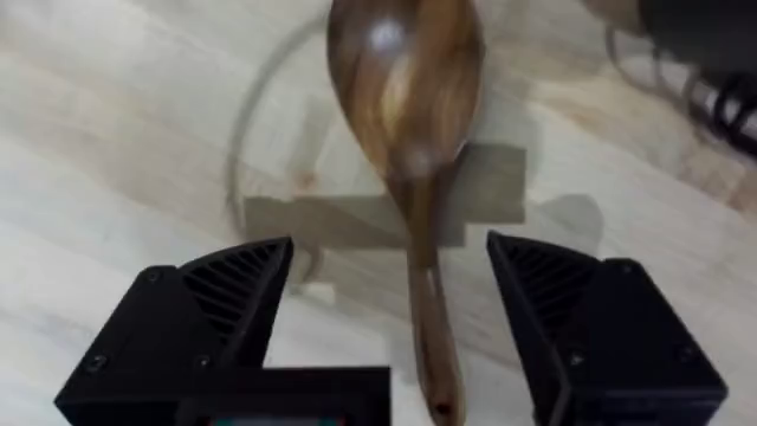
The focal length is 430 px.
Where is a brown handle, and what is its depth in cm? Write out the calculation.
Pixel: (434, 350)
Endpoints: (415, 347), (452, 340)
Apparent size = √((452 − 415)² + (347 − 340)²) = 38 px
Actual size ≈ 2.2 cm
Distance = focal length × actual size / apparent size = 430 × 2.2 / 38 = 24.9 cm
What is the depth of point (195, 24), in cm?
20.4
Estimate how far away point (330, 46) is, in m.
0.189
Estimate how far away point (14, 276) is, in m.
0.252
